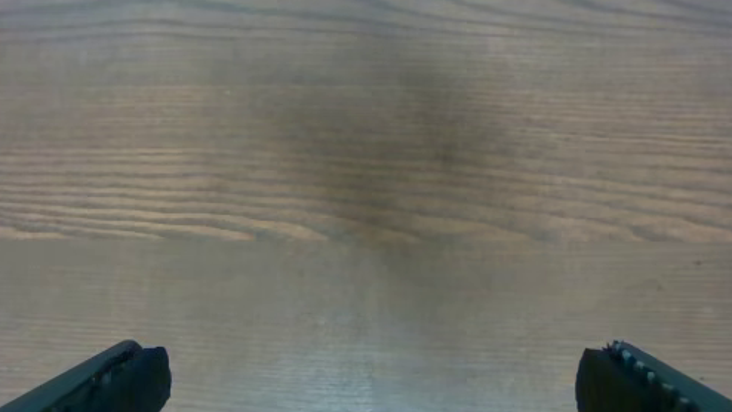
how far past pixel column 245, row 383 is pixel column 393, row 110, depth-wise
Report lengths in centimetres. 6.0 cm
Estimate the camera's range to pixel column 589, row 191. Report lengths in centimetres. 38.7 cm
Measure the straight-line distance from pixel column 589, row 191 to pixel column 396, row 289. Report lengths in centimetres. 17.6 cm
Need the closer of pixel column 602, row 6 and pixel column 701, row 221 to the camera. Pixel column 701, row 221
